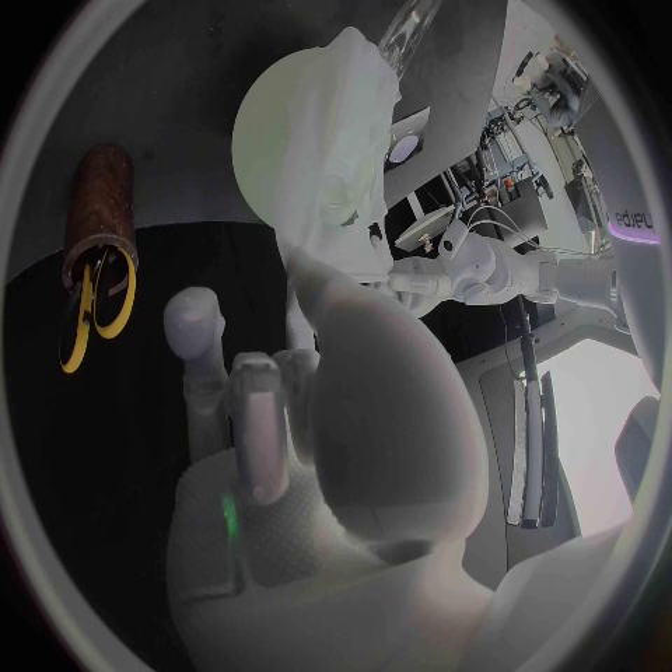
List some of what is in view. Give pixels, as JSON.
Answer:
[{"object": "balloon", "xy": [286, 126]}, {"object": "holder", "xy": [101, 196]}, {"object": "scissors", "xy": [87, 300]}]

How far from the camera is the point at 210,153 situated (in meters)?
0.171

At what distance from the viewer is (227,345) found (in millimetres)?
508
